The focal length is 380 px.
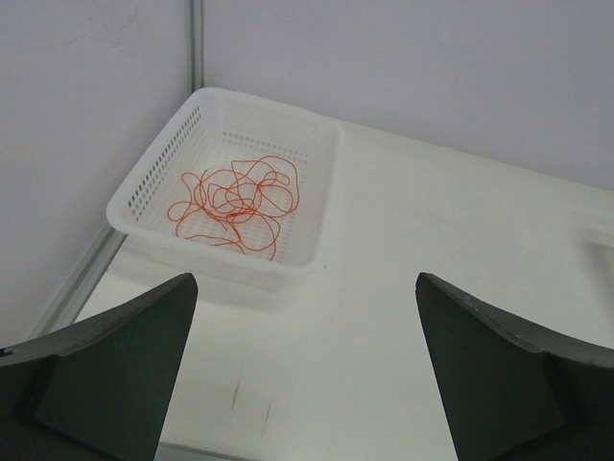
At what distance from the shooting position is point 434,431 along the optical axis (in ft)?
1.468

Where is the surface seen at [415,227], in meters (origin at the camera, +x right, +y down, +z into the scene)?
(0.190, -0.017, 0.672)

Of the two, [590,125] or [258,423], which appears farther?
[590,125]

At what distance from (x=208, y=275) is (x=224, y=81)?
0.506 meters

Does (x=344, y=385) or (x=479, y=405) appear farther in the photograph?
(x=344, y=385)

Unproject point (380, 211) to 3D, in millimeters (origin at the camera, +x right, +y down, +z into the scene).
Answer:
(128, -45, 680)

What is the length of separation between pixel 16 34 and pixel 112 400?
40.9 centimetres

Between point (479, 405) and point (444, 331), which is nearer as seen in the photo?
point (479, 405)

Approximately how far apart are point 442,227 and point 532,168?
0.391m

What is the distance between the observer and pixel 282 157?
0.707 m

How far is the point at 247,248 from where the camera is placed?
56.2 cm

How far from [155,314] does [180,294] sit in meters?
0.020

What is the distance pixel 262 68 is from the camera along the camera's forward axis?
80.1cm

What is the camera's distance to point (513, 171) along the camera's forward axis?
33.81 inches

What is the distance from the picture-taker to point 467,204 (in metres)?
0.746

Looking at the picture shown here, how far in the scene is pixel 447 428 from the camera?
0.452m

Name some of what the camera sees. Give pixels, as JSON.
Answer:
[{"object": "red cables", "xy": [235, 204]}]

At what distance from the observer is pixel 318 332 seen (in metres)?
0.503
